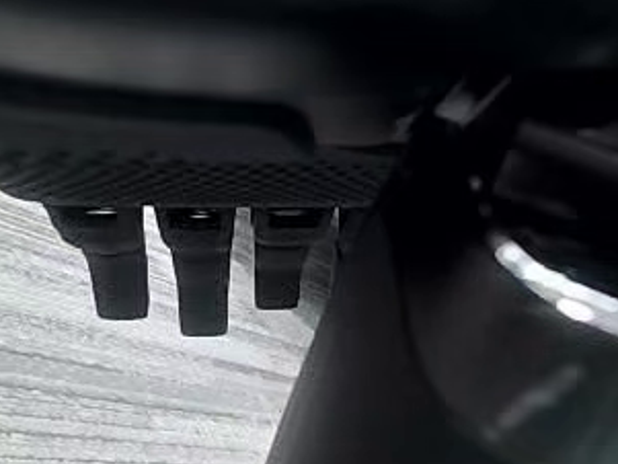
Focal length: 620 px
Input: is point (x=391, y=430) behind point (x=202, y=226) depth-wise
Output: No.
Input: What's the distance to point (x=128, y=1) from the camera position?
Output: Its depth is about 52 mm.
Input: Point (x=331, y=148) is less than 130 mm from camera, true?
Output: Yes.
Input: Could you estimate how far point (x=319, y=335) is from the camera?
Output: The camera is 73 mm from point (x=319, y=335).
Input: What's the distance from my viewpoint to point (x=559, y=157)?
Output: Close to 65 mm.
Input: Find the distance between point (x=278, y=163) and the camera.
Output: 78 mm from the camera.
Input: Let me check the distance from point (x=202, y=226) to point (x=331, y=148).
Output: I'd say 64 mm.
